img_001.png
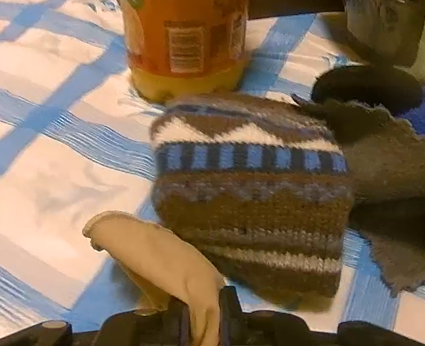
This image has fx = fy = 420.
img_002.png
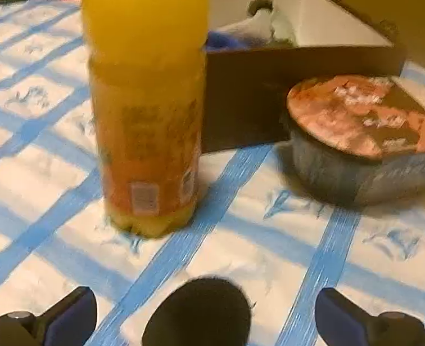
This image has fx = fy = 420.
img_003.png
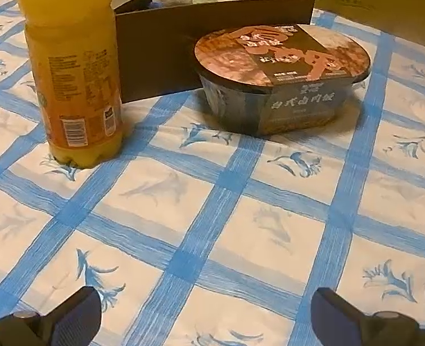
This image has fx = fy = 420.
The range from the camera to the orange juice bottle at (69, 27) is 327 millimeters.
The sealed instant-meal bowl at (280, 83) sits 405 millimeters from the camera.
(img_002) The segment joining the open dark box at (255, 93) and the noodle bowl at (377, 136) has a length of 127 millimeters.
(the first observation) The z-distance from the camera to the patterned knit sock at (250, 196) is 183 millimeters.
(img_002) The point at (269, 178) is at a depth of 424 millimeters.
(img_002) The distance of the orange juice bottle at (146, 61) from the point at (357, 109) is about 214 millimeters.
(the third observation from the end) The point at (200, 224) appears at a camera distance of 192 millimeters.
